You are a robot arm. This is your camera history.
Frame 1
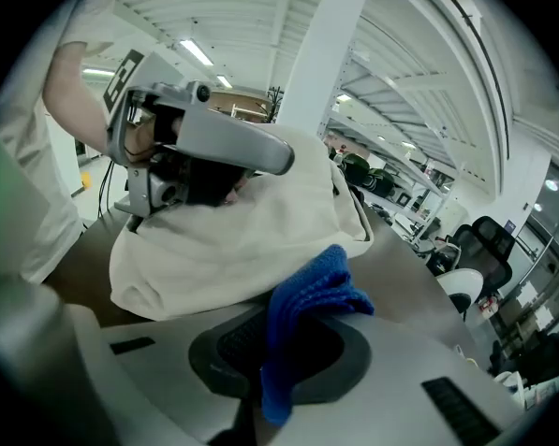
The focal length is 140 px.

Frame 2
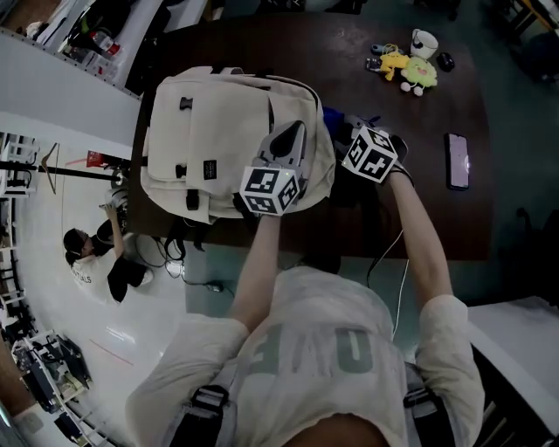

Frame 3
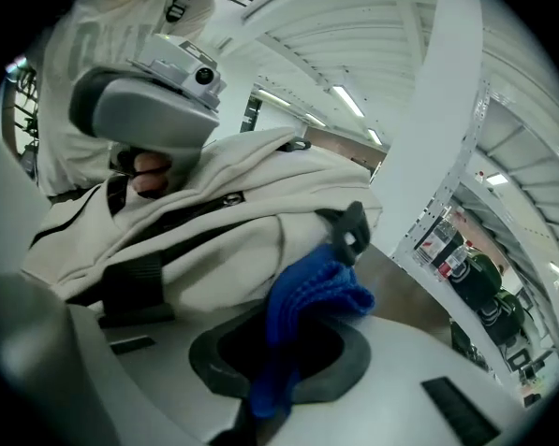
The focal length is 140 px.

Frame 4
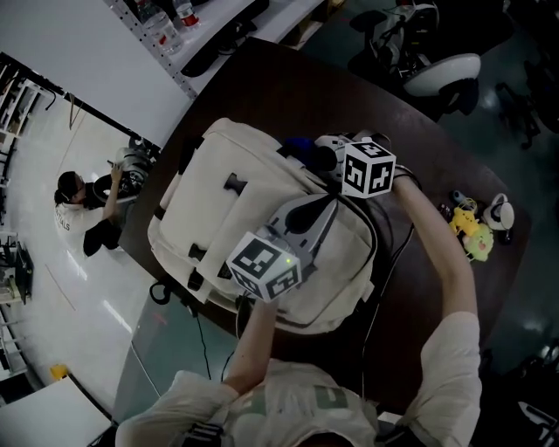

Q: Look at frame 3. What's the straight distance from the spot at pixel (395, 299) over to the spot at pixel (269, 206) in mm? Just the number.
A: 341
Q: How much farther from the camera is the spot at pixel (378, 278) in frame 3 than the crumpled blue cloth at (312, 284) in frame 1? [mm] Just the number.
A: 189
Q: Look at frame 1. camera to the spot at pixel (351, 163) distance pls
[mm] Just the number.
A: 1070
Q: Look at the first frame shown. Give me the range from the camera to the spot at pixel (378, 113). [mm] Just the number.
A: 1126
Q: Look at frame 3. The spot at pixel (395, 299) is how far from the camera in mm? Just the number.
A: 226
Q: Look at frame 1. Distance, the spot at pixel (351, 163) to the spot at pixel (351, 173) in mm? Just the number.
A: 94
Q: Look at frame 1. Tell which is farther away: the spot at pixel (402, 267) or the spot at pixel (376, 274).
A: spot at pixel (402, 267)
